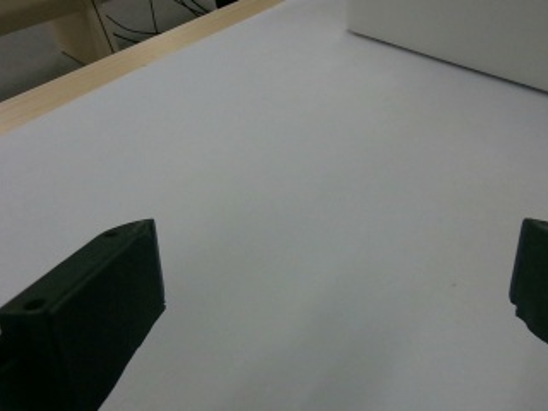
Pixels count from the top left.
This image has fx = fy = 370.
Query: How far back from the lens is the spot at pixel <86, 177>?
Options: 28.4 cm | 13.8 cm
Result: 28.4 cm
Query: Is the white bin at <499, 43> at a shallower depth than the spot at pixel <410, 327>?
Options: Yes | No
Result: No
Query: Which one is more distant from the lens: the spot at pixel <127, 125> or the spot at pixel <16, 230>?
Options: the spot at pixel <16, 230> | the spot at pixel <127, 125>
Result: the spot at pixel <127, 125>
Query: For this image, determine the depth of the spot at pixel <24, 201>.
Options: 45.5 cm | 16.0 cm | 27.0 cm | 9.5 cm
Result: 27.0 cm
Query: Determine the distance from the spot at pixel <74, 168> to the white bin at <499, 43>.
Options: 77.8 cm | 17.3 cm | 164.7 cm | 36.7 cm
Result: 36.7 cm
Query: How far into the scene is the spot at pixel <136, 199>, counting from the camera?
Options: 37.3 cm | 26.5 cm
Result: 26.5 cm
